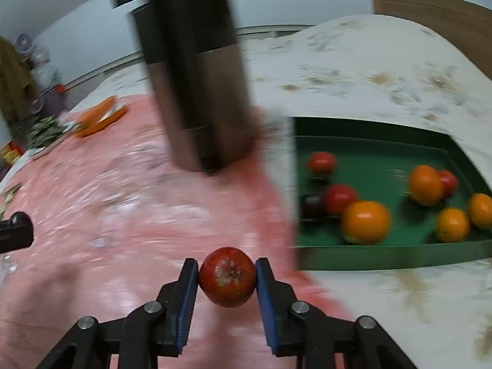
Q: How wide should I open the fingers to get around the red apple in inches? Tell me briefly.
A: 1.1 inches wide.
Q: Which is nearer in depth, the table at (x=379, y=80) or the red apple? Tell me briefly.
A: The red apple is nearer the lens.
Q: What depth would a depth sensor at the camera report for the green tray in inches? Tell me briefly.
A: About 5.6 inches from the camera.
